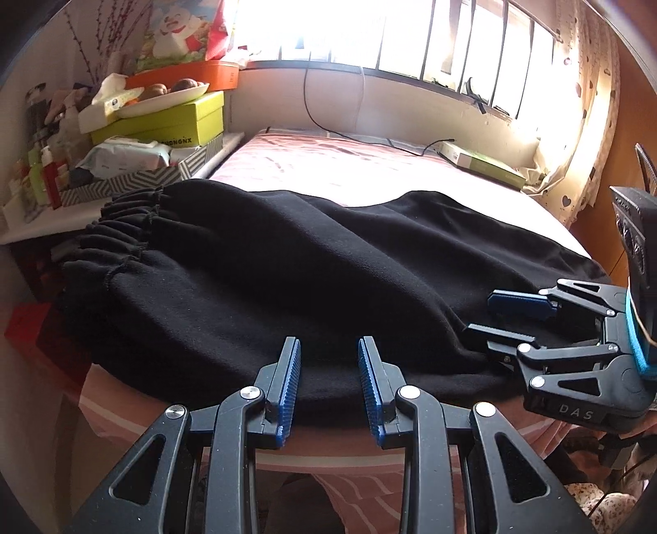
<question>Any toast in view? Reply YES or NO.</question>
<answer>NO</answer>
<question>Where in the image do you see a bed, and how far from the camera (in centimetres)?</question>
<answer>[349, 164], 40.2 centimeters</answer>
